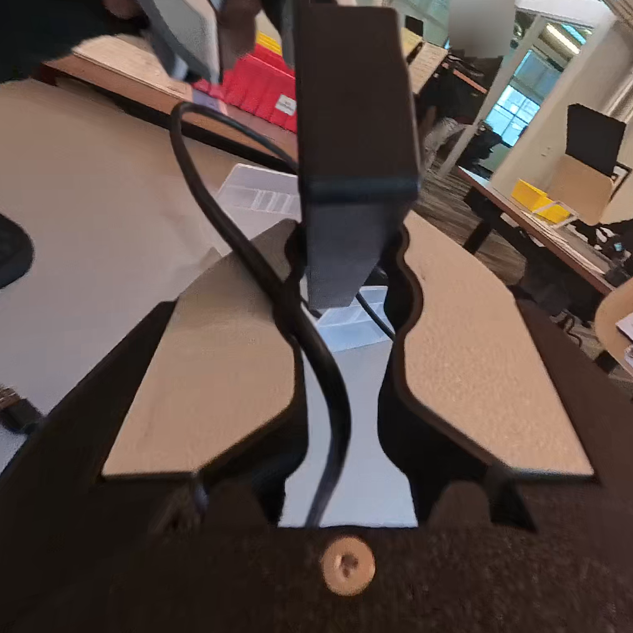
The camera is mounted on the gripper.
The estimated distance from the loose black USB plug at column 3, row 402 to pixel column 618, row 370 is 347.2 centimeters.
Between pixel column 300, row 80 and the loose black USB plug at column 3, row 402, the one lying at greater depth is the loose black USB plug at column 3, row 402.
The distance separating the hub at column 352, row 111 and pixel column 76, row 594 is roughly 7.5 centimeters.
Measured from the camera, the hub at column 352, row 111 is 7.3 centimeters away.
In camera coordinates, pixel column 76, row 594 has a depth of 5.5 centimeters.
